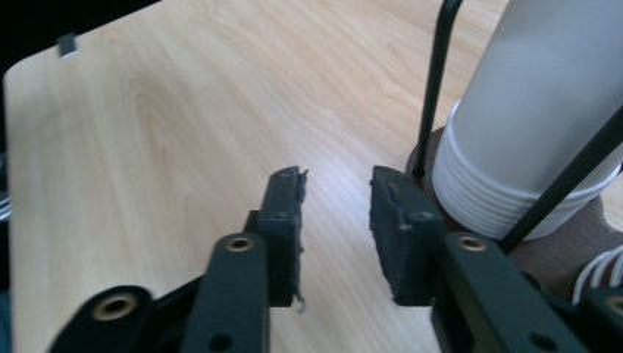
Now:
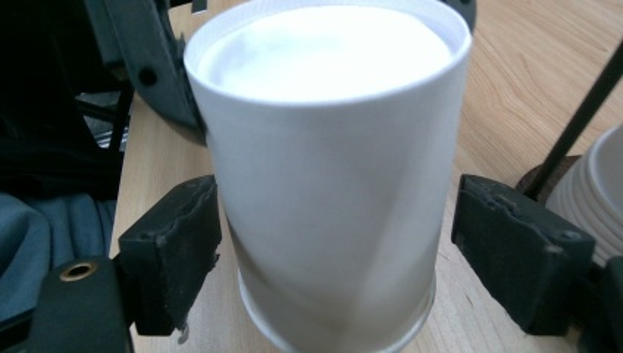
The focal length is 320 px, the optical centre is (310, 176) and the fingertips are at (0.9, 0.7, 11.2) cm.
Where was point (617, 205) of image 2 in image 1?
[474, 165]
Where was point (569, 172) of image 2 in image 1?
[440, 143]
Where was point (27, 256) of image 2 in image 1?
out of view
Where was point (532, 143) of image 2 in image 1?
[414, 121]
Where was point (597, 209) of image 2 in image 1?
[462, 172]
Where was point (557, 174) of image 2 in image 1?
[432, 145]
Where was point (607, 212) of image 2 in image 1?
[469, 173]
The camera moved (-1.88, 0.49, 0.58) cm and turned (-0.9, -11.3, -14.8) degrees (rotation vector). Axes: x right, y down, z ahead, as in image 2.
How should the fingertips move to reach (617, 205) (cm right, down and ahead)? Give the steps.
Same point in image 1: (474, 165)
Lens distortion: small
Corrected for the turn = (474, 165) rotated by (0.9, 11.3, 14.8) degrees = (561, 215)
Shift in x = 561 − 617 = -56 px
Pixels from centre = 561 − 310 = 251 px
Depth = (focal length × move right − pixels from centre × move ahead) / shift = (320 × (-1.88) − 251 × 0.58) / (-56) = (-601.6 − 145.58) / (-56) = -747.18 / (-56) = 13.3 cm
Right of the camera = (x − centre x) × depth / focal length = (617 − 310) × 13.3 / 320 = 12.8 cm
Down from the camera = (y − centre y) × depth / focal length = (205 − 176) × 13.3 / 320 = 1.2 cm
From the fingertips = (right, down, depth) − fingertips = (12.8, 1.2, 13.3) − (0.9, 0.7, 11.2) = (11.9, 0.5, 2.1) cm
Between the fingers? no
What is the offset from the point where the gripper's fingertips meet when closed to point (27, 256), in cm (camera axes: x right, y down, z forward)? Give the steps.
Same point in image 1: out of view, so can't triangulate
Depth ≈ 19.5 cm
Right of the camera ≈ -17.4 cm
Down from the camera ≈ 5.0 cm
From the fingertips = (right, down, depth) − fingertips = (-17.4, 5.0, 19.5) − (0.9, 0.7, 11.2) = (-18.3, 4.3, 8.3) cm
Between the fingers? no
